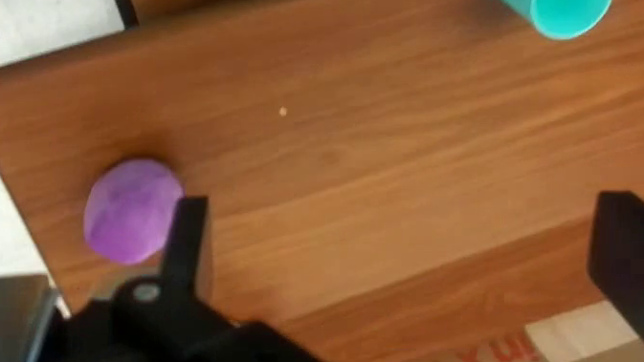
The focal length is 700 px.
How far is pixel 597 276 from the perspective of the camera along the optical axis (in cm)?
16.7

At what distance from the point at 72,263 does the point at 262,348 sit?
43.2cm

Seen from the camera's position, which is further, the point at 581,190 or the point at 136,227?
the point at 581,190

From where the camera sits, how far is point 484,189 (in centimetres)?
54.9

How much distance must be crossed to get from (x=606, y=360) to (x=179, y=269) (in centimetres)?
56.7

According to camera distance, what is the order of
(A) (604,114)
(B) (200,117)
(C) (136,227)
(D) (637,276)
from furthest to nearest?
(A) (604,114), (B) (200,117), (C) (136,227), (D) (637,276)

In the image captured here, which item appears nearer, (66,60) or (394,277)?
(66,60)

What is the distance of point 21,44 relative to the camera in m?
1.121

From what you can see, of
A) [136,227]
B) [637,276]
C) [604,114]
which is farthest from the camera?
[604,114]

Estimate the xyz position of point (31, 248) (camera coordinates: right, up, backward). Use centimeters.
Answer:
(-55.6, -13.0, -131.8)

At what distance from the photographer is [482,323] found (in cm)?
62.4

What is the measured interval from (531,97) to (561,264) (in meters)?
0.167

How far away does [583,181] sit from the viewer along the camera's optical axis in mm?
568

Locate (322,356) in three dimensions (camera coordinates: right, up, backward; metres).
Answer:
(0.000, -0.148, -0.601)

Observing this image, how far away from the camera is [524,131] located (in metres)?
0.530

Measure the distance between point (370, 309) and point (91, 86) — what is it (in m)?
0.292

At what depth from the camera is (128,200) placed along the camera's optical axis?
41.4 cm

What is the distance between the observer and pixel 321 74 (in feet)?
1.537

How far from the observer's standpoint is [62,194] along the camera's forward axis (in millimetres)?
460

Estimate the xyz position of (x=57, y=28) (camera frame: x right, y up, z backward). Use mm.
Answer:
(-435, 252, -1123)

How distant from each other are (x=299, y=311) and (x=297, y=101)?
18.5 centimetres

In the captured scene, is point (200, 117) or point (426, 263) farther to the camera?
point (426, 263)

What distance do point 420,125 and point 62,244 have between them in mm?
265
